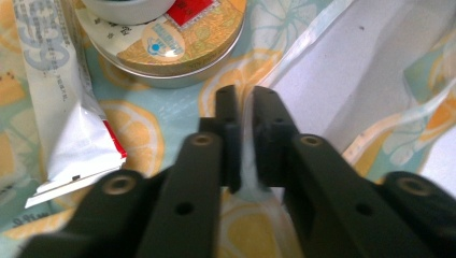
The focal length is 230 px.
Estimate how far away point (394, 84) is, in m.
0.12
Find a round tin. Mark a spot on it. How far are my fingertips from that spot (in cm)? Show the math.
Where the fingertips would meet: pixel (238, 118), depth: about 10.8 cm
Round tin: pixel (171, 51), depth: about 9.0 cm
Forward = object depth - fingertip depth = 9.0 - 10.8 = -1.8 cm
Right of the fingertips: about -2.6 cm
Down from the fingertips: about -2.5 cm
Straight-line distance = sqrt(forward^2 + right^2 + down^2) = sqrt((-1.8)^2 + (-2.6)^2 + (-2.5)^2) = 4.0 cm
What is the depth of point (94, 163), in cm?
8.8
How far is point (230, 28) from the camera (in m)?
0.09
